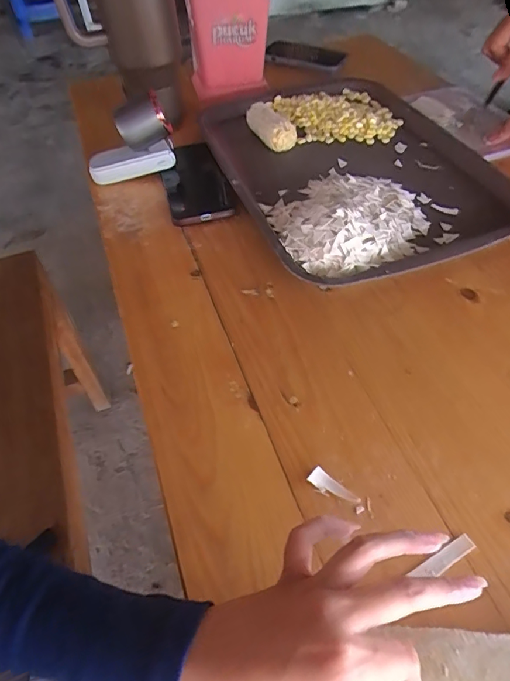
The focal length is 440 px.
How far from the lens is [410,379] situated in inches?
14.76

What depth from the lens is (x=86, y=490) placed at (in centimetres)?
108.7

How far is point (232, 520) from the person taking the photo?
0.313m

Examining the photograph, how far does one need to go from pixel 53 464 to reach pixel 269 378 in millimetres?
351

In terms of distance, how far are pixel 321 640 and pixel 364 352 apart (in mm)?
233

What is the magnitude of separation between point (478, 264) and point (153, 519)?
881 mm

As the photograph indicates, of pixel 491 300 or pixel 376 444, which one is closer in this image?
pixel 376 444

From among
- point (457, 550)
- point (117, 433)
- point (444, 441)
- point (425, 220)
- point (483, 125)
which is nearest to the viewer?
point (457, 550)

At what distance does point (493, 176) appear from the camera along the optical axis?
0.543m

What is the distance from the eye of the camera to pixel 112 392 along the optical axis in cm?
120.4

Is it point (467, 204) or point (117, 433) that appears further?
point (117, 433)

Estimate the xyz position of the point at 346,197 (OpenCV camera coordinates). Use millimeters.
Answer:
(102, -160, 493)

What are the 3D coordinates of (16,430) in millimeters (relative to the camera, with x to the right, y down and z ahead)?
(-319, 120, 596)

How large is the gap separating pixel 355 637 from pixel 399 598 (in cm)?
3.1

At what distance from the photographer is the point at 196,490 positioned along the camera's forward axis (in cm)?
32.5

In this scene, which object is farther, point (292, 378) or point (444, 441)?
point (292, 378)

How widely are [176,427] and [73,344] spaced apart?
28.37 inches

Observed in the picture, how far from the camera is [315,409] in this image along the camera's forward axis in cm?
36.5

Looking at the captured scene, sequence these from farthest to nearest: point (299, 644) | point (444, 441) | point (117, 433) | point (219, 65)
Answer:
point (117, 433) > point (219, 65) > point (444, 441) > point (299, 644)

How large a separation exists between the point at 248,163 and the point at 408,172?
0.658 ft

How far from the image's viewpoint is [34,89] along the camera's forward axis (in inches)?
79.89

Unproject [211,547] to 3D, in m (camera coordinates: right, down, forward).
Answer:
(-0.029, 0.139, 0.303)

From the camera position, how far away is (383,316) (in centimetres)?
41.5
